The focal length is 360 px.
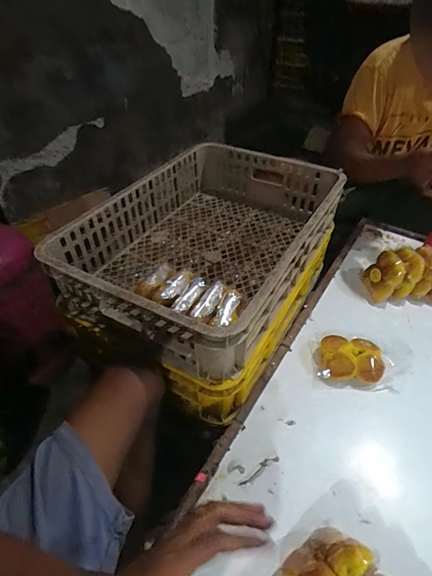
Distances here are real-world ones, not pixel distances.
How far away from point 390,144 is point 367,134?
7.7 centimetres

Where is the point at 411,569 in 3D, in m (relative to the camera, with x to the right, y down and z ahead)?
(0.275, 0.396, 0.510)

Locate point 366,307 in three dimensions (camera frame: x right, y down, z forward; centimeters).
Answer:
(37.0, 4.8, 88.9)

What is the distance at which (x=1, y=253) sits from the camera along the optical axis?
0.810 m

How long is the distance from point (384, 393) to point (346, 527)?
10.30 inches

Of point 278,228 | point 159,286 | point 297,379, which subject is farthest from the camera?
point 278,228

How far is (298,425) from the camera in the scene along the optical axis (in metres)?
0.671

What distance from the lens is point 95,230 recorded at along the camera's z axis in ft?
2.500

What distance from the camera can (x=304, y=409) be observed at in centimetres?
69.0

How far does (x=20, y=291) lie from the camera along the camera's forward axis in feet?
2.645

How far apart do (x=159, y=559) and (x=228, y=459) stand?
0.337m

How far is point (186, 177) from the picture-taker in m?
0.989

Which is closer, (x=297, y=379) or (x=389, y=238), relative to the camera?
(x=297, y=379)

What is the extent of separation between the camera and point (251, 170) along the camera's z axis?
3.142 feet

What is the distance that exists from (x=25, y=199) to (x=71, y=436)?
3.275 feet

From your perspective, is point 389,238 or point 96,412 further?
point 389,238

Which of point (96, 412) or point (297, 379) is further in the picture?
point (297, 379)

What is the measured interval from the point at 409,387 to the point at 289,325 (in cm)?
27.5

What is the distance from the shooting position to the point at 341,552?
45.5cm

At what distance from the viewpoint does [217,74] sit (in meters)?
1.889

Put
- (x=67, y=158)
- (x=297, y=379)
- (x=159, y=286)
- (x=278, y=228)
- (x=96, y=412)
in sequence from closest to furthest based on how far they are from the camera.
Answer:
(x=96, y=412) → (x=159, y=286) → (x=297, y=379) → (x=278, y=228) → (x=67, y=158)

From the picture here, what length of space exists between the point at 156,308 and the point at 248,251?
15.40 inches

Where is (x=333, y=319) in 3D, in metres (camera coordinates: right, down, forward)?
(0.279, 0.075, 0.860)
